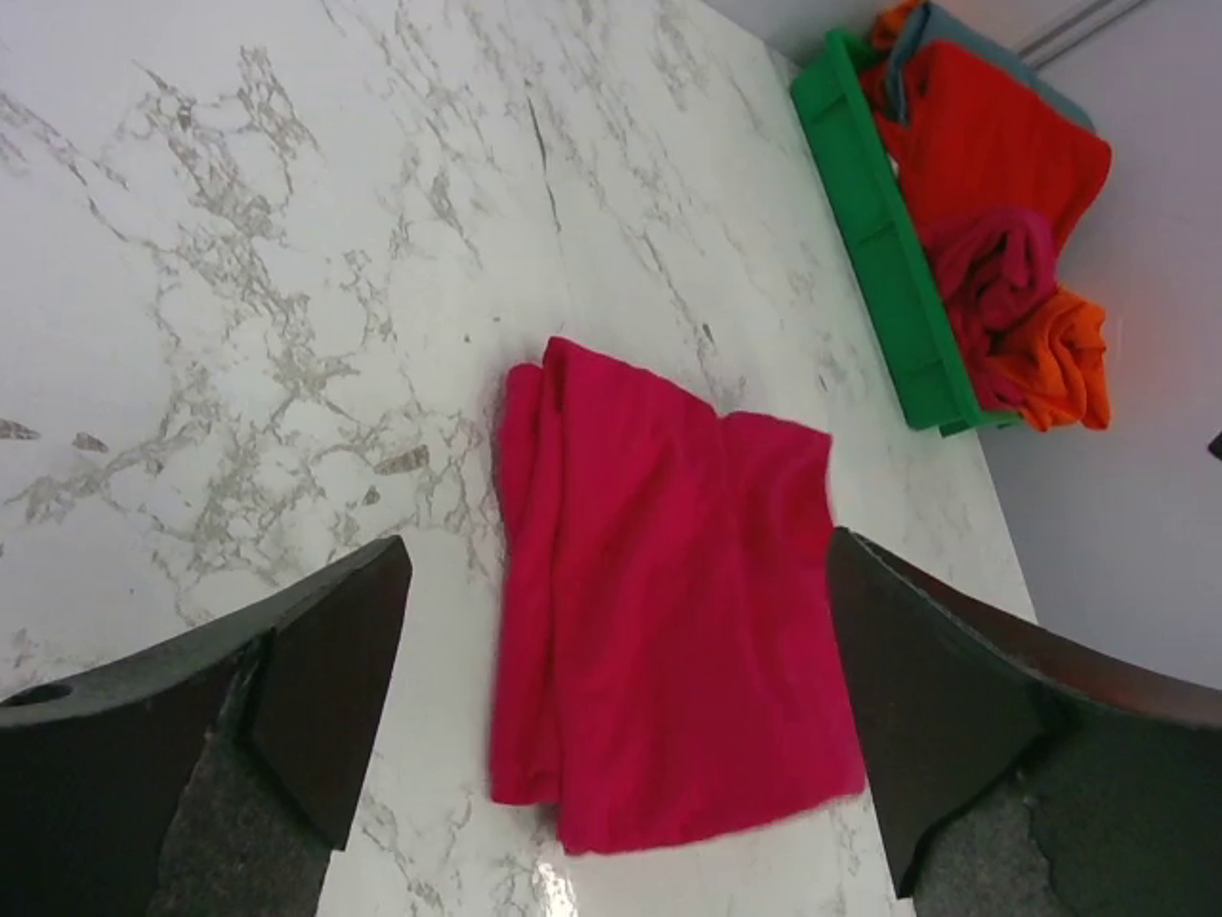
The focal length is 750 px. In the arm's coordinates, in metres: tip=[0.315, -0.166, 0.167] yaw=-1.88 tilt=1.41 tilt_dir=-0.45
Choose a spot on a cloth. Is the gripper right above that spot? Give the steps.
Cloth: pixel (673, 702)
Where the gripper would land: (320, 673)
Offset right in the image ~ 0.145 m
Offset up in the image ~ 0.003 m
Image right, in the arm's axes = (cos(yaw), sin(yaw)) = (cos(-1.88), sin(-1.88)) = (-0.304, -0.953)
Image up, in the arm's axes = (-sin(yaw), cos(yaw)) = (0.953, -0.304)
Move = offset right * image right + offset up * image up = 0.145 * (-0.304, -0.953) + 0.003 * (0.953, -0.304) = (-0.041, -0.139) m
New position = tip + move = (0.315, -0.166) + (-0.041, -0.139) = (0.274, -0.305) m
Distance to move = sqrt((-0.041)**2 + (-0.139)**2) = 0.145 m
Lined up (within 0.02 m)? 0.145 >= 0.02, so no
